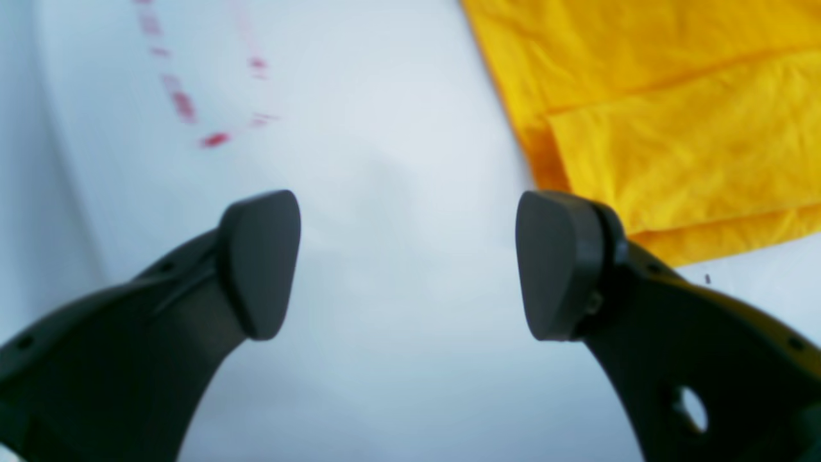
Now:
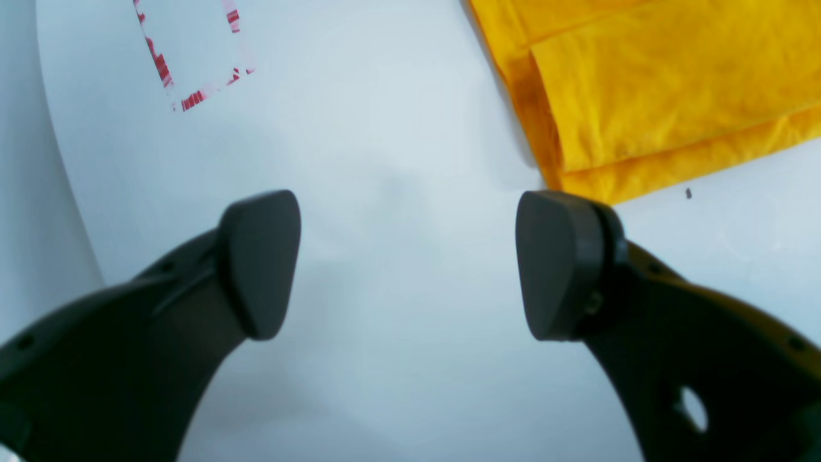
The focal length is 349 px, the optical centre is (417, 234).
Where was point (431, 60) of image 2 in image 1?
[451, 120]
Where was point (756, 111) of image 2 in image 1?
[766, 192]
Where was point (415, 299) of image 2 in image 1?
[425, 350]
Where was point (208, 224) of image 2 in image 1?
hidden
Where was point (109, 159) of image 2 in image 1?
[125, 189]
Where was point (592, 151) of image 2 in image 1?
hidden
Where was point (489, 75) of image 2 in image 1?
[506, 138]
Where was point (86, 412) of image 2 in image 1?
on the gripper
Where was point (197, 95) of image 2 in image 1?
[218, 134]
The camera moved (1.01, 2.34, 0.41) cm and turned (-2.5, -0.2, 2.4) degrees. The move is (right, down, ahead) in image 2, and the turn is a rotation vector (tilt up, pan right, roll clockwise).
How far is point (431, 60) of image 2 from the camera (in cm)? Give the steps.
Same point in image 1: (451, 120)
Lens distortion: small
With the camera's turn undone = (451, 120) rotated by (2.5, 0.2, -2.4) degrees = (448, 101)
Shift in y = 101 - 60 = 41 px
Pixels from centre = 101 - 234 = -133 px
Depth = (focal length × move down - pixels from centre × move ahead) / shift = (349 × 2.34 - (-133) × 0.41) / 41 = (816.66 - (-54.53)) / 41 = 871.19 / 41 = 21.2 cm
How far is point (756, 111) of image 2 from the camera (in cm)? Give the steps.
Same point in image 1: (766, 192)
Lens distortion: small
With the camera's turn undone = (766, 192) rotated by (2.5, 0.2, -2.4) degrees = (769, 161)
Shift in y = 161 - 111 = 50 px
Pixels from centre = 161 - 234 = -73 px
Depth = (focal length × move down - pixels from centre × move ahead) / shift = (349 × 2.34 - (-73) × 0.41) / 50 = (816.66 - (-29.93)) / 50 = 846.59 / 50 = 16.9 cm
